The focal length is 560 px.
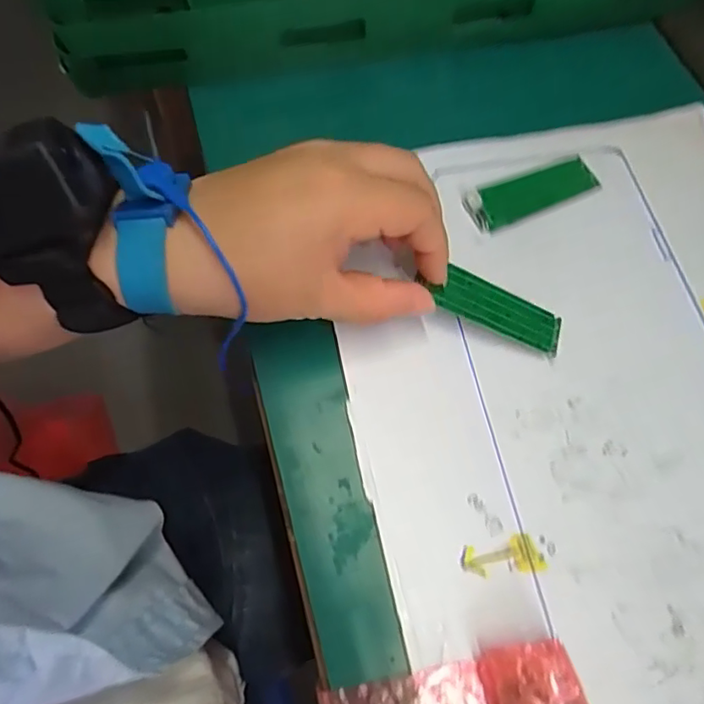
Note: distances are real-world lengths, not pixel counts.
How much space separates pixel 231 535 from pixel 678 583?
0.937ft

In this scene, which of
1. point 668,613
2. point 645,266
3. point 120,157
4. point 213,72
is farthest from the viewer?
point 213,72

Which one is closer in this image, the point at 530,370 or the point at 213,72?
the point at 530,370

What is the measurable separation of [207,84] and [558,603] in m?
0.33

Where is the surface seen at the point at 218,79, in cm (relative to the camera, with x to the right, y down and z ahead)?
(-7.9, -16.0, 33.0)

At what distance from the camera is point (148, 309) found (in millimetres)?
233

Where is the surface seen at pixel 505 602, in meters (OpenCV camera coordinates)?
(0.061, 0.099, 0.222)

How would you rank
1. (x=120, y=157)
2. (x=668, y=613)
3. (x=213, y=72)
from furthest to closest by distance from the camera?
(x=213, y=72) → (x=668, y=613) → (x=120, y=157)

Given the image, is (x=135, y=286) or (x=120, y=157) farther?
(x=135, y=286)

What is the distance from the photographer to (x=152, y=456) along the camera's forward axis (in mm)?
450

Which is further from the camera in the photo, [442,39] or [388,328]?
[442,39]

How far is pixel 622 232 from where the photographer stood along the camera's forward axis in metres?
0.29

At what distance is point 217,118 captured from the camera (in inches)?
14.09

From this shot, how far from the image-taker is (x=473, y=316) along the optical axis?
0.26 metres

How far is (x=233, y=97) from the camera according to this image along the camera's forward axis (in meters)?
0.34

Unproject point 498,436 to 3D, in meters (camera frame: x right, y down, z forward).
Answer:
(0.065, 0.037, 0.248)

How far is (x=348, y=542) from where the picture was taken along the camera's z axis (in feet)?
0.76

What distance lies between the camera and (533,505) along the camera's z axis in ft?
0.78

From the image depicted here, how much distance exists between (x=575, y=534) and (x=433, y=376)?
0.09 meters

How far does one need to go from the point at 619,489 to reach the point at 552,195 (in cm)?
15.6

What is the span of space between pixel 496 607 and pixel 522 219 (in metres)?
0.19

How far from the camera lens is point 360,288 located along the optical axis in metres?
0.23
